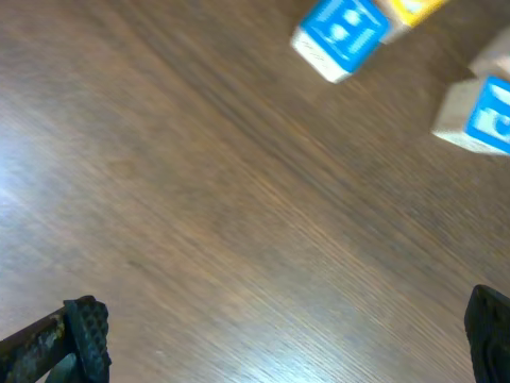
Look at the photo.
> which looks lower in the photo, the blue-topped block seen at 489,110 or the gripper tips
the gripper tips
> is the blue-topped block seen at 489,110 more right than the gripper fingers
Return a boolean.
true
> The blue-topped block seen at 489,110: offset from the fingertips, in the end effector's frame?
right: 10.4 cm, up: 3.5 cm, forward: 9.6 cm
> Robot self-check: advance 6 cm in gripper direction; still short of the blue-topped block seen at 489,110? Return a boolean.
true
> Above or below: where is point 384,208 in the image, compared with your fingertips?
above
